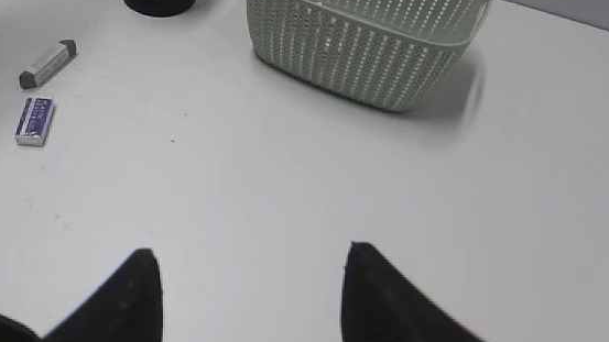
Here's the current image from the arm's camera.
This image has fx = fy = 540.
required jaw opening for the eraser:
2.4 cm
the eraser camera depth:
43.6 cm
